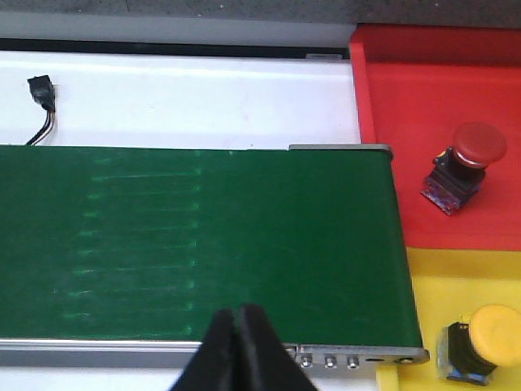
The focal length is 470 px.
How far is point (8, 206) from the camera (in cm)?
33.2
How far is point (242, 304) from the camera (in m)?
0.298
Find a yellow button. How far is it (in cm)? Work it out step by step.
Pixel: (501, 336)
Edges: (502, 306), (502, 365)
Size in pixels = 365 - 306 = 59 px
Physical size ≈ 3.5 cm
Depth = focal length * physical size / size in pixels = 470 * 3.5 / 59 = 27.9 cm
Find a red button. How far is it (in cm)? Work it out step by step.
Pixel: (480, 144)
Edges: (454, 145), (506, 145)
Size in pixels = 506 - 454 = 52 px
Physical size ≈ 3.7 cm
Depth = focal length * physical size / size in pixels = 470 * 3.7 / 52 = 33.4 cm
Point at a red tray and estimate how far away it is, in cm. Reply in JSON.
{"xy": [425, 80], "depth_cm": 48.5}
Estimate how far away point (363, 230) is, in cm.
32.3
